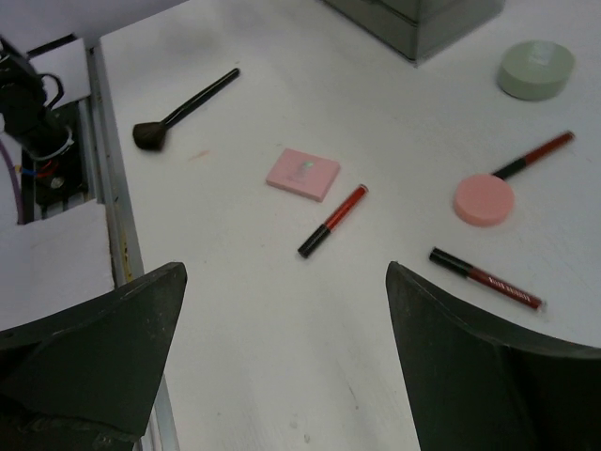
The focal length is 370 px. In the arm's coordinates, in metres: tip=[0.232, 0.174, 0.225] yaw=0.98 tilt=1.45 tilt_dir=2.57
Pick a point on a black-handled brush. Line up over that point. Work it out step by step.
Black-handled brush: pixel (148, 133)
Spot straight below the gripper: (328, 374)
Gap right in the picture ~ -0.238 m
Gap up in the picture ~ 0.315 m
Picture right, in the arm's axes = (cos(yaw), sin(yaw)) = (cos(0.98), sin(0.98)) = (0.557, 0.830)
Picture up, in the arm's axes = (-sin(yaw), cos(yaw)) = (-0.830, 0.557)
Move = gap right * picture right + gap up * picture up = -0.238 * (0.557, 0.830) + 0.315 * (-0.830, 0.557) = (-0.394, -0.022) m
Goal = tip + move = (0.232, 0.174) + (-0.394, -0.022) = (-0.162, 0.152) m
Distance to move = sqrt((-0.394)**2 + (-0.022)**2) = 0.395 m
Lined up to begin with (within 0.02 m)? 0.395 >= 0.02, so no
